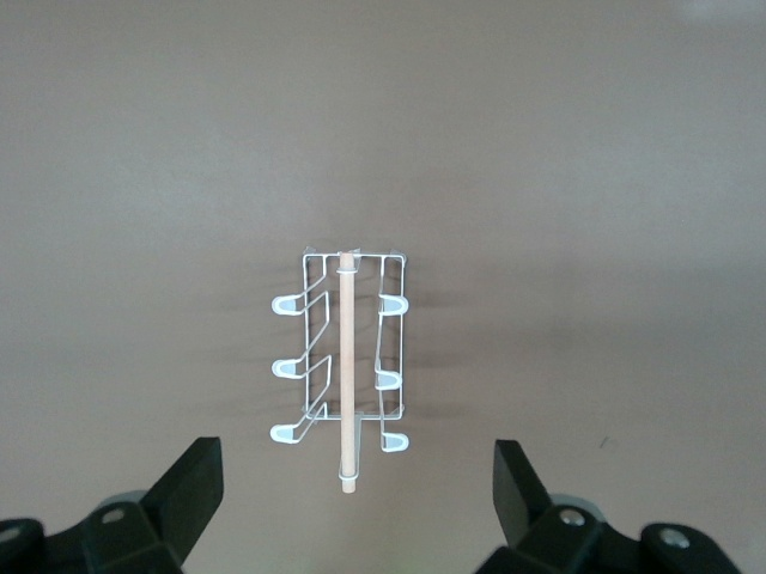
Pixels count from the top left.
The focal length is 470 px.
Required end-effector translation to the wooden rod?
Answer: I'd say 3 cm left, 7 cm up and 29 cm forward.
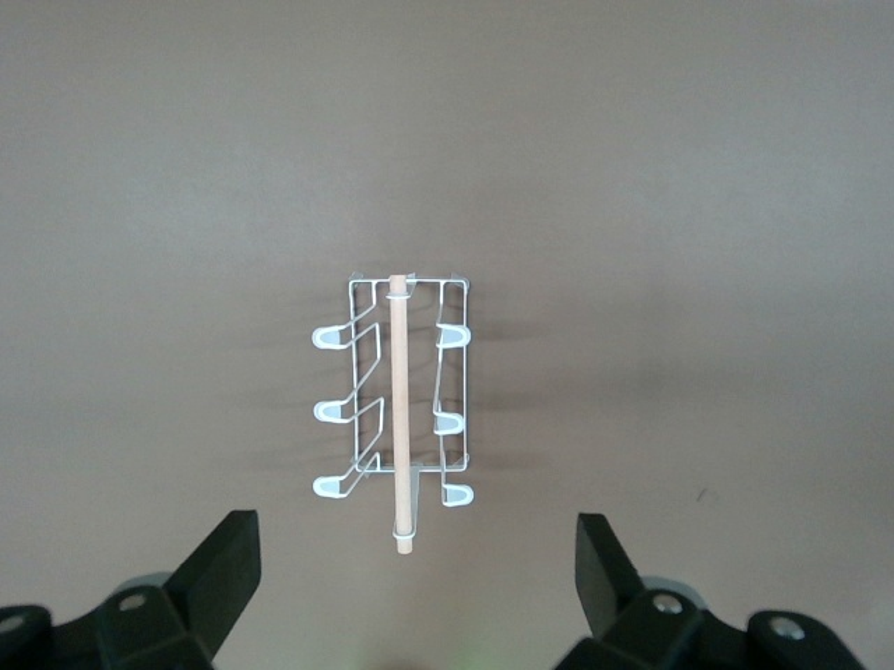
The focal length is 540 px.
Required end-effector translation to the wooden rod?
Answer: I'd say 3 cm left, 9 cm up and 29 cm forward.
